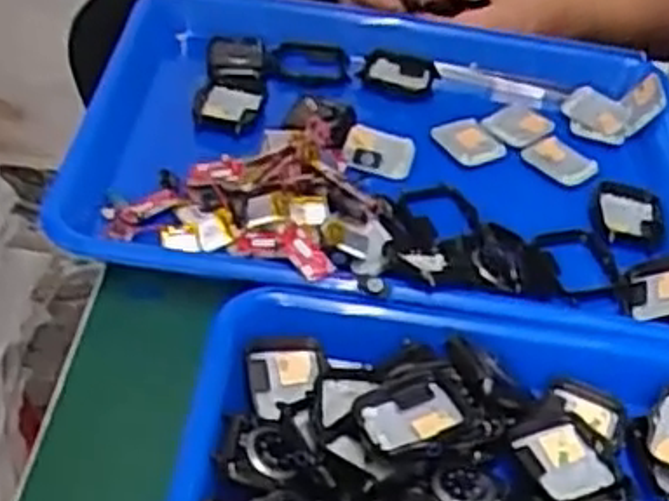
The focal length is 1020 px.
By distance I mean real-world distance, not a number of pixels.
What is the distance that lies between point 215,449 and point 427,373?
0.305 feet

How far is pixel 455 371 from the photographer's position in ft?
1.383

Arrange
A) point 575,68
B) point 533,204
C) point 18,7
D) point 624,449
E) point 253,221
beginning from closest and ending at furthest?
point 624,449 < point 253,221 < point 533,204 < point 575,68 < point 18,7

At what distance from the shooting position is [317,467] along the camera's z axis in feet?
1.303

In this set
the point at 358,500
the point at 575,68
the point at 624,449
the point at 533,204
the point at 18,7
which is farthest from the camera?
the point at 18,7

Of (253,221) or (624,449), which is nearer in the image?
(624,449)

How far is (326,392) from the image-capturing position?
1.387 feet

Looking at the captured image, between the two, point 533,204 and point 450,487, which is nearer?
point 450,487

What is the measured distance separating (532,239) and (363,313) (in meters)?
0.123

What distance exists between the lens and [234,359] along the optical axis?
17.59 inches

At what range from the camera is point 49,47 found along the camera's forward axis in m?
1.266

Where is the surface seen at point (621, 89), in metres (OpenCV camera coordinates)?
(0.179, -0.101, 0.644)

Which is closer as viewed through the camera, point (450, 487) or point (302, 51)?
point (450, 487)

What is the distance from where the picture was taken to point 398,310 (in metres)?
0.464

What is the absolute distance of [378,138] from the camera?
0.573 metres

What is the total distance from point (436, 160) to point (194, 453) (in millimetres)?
249

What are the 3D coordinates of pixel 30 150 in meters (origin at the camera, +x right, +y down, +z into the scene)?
(-0.443, -0.146, 1.484)

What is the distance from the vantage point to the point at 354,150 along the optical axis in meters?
0.565

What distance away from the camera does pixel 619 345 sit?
0.467m

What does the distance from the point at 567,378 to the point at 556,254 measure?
0.094m

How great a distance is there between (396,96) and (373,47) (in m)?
0.050

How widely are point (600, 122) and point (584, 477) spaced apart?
10.11 inches

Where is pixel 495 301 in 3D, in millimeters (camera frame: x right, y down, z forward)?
(74, 24, 472)
